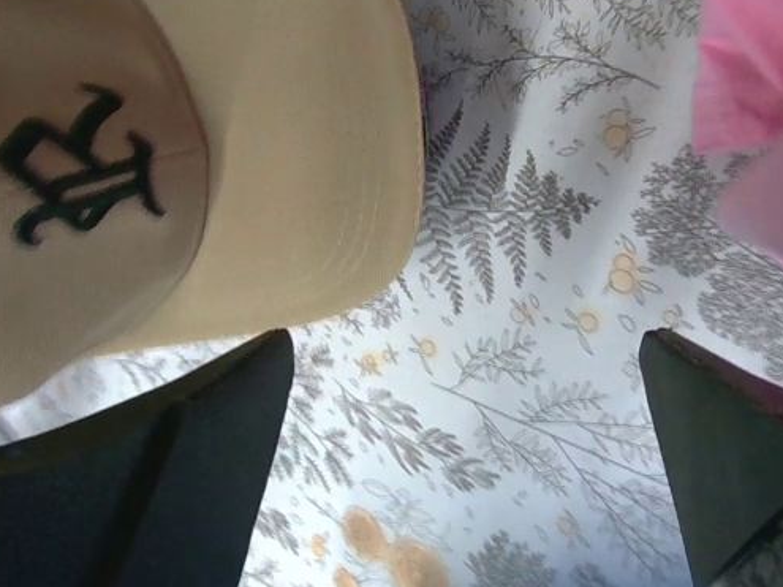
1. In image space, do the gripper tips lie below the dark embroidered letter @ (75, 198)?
Yes.
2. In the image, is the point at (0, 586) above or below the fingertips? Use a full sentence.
In the image, the point at (0, 586) is below the fingertips.
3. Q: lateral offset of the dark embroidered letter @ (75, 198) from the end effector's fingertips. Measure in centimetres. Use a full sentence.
The lateral move that lines the hand up with the dark embroidered letter @ (75, 198) is 11.0cm to the left.
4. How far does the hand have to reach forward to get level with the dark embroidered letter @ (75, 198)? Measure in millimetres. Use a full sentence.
The gripper's remaining advance to be level with the dark embroidered letter @ (75, 198) is 43mm.
